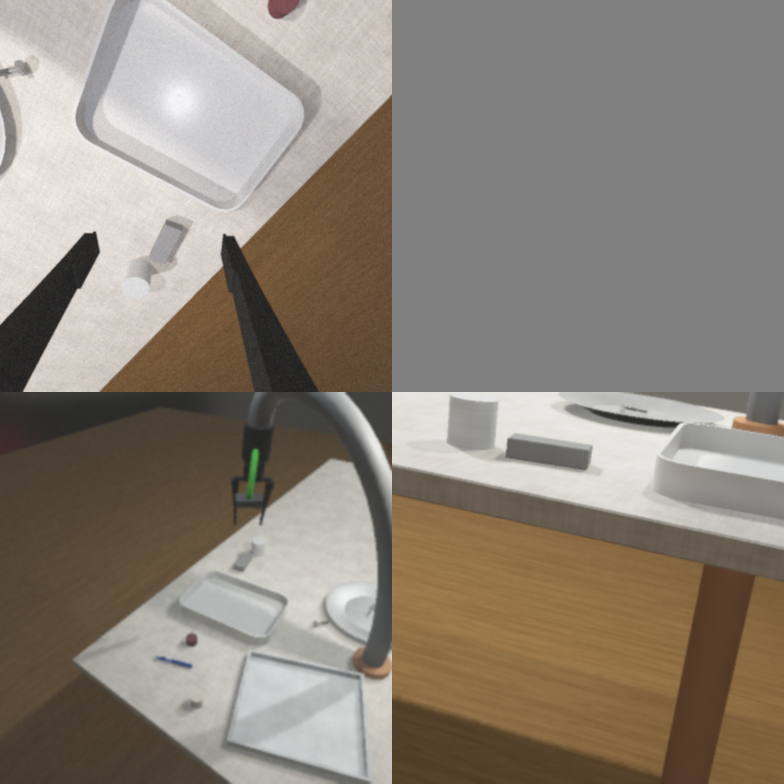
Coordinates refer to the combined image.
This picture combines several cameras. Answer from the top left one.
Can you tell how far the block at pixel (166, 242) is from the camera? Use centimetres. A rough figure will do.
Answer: 41 cm.
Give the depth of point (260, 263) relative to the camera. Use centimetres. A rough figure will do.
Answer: 148 cm.
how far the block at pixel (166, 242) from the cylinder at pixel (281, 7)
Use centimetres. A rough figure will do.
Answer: 38 cm.
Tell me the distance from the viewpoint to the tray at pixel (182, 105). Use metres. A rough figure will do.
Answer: 0.33 m.
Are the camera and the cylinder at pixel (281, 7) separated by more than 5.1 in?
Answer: Yes.
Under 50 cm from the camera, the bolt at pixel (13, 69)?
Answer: Yes.
